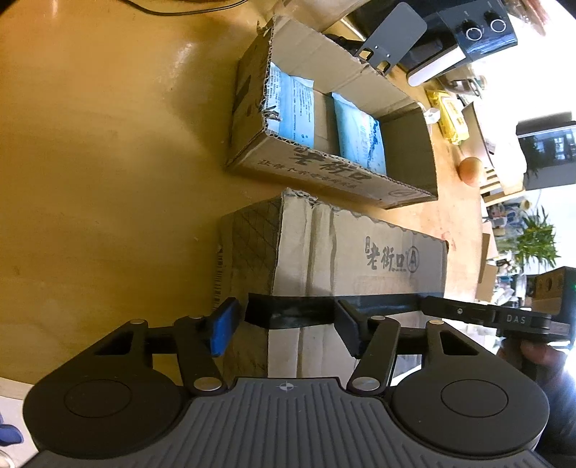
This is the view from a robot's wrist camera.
Report the depth value at the taped cardboard box at (359, 259). Report lengths in centimeters. Reply in plain English.
Seen from the camera, the taped cardboard box at (359, 259) lies at a depth of 17.0 centimetres.
In three-dimensional space, how far apart are point (460, 119) and point (238, 108), in centimeters? Reply in plain English.
From point (460, 119) to point (238, 108) it is 56.4 centimetres.
Could you figure out which of point (460, 119) and point (114, 149) is farther away? Reply in plain English.
Between point (460, 119) and point (114, 149), the object deeper in the scene is point (460, 119).
What's the camera depth reading for point (433, 308), in centimeters? Reply in plain English.
The range from the camera to point (433, 308) is 21.2 centimetres.
please estimate depth for point (498, 248)
Report lengths in centimeters. Reply in plain English.
The depth of point (498, 248) is 147.6 centimetres.
